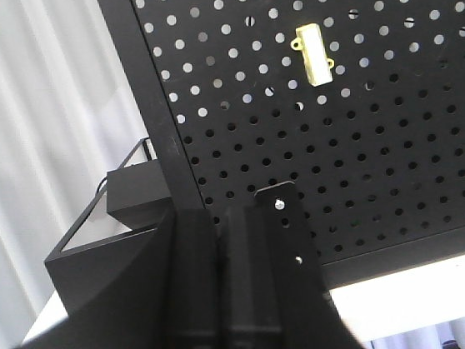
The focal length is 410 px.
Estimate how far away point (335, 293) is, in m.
0.308
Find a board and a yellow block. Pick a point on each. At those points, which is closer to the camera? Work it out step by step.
Board: at (395, 157), depth ≈ 28.4 cm
Yellow block: at (313, 55), depth ≈ 25.2 cm
Compare the depths: 25.2 < 28.4
Closer: yellow block
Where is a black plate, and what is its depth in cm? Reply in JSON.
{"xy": [284, 225], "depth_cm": 29.7}
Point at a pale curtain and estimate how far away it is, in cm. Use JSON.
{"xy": [27, 116], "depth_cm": 100.2}
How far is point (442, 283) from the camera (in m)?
0.289
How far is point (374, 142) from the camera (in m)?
0.281
